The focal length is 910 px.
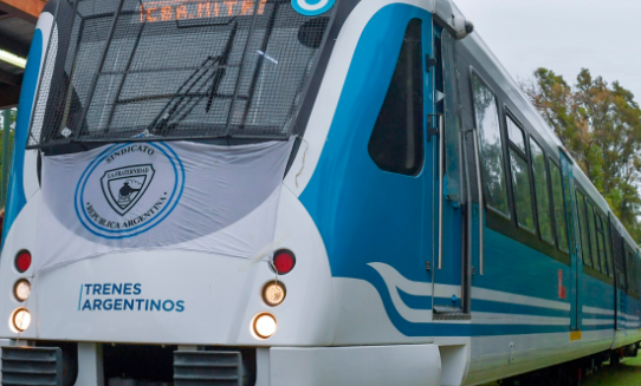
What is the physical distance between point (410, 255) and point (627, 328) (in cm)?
1416

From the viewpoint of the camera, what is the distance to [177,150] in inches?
196

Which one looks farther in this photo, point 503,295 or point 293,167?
point 503,295

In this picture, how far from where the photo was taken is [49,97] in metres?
5.62

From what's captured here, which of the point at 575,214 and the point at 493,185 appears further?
the point at 575,214

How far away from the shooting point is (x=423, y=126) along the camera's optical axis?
539 cm

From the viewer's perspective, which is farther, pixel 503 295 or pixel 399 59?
pixel 503 295

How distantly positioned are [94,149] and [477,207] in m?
2.51

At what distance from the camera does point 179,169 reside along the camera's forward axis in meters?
4.95

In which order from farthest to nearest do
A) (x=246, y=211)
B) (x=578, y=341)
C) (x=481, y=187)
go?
(x=578, y=341) > (x=481, y=187) > (x=246, y=211)

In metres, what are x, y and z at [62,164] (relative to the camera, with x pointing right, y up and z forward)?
(-1.48, 0.16, 5.29)

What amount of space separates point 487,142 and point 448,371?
2024mm

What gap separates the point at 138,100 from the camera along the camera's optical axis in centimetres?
529

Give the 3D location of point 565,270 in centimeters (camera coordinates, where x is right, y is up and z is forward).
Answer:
(271, -86, 990)

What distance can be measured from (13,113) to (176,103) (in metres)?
33.0

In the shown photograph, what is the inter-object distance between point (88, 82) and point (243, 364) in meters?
2.05

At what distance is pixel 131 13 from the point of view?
561 centimetres

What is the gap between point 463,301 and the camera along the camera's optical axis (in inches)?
227

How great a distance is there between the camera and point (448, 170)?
18.7ft

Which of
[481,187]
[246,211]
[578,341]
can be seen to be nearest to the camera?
[246,211]

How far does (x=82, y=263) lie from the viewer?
4949 millimetres

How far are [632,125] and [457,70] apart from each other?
144 ft

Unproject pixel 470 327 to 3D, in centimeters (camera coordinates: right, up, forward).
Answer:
(96, -86, 577)
